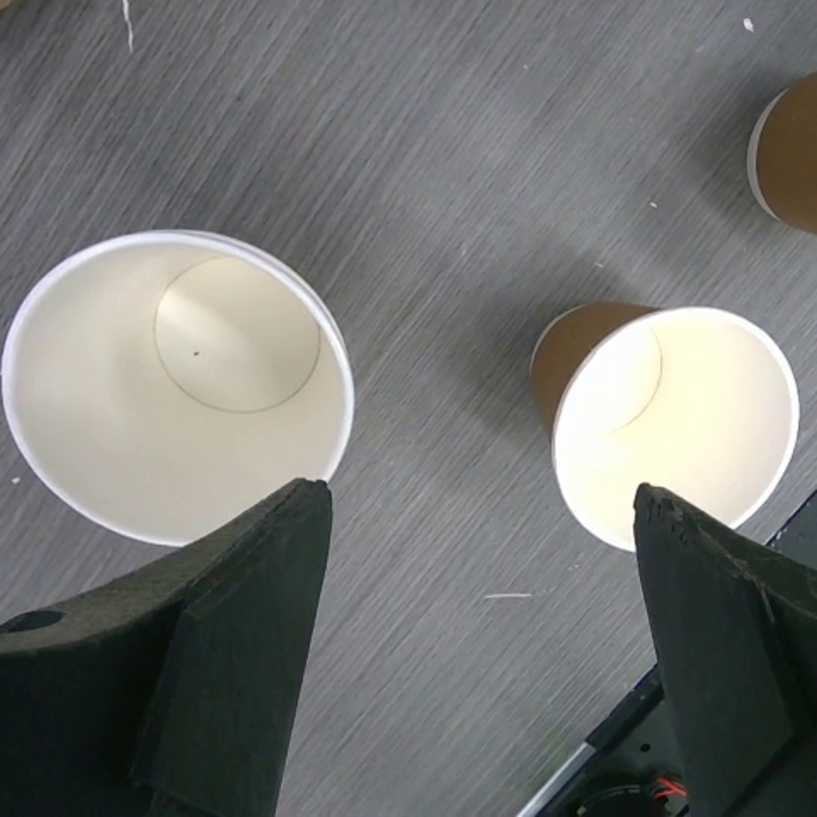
Along the camera's viewing axis, the paper cup at <177, 382> is ten inches out.
Taken left-right from the claw, the paper cup at <177, 382> is located five inches to the left.
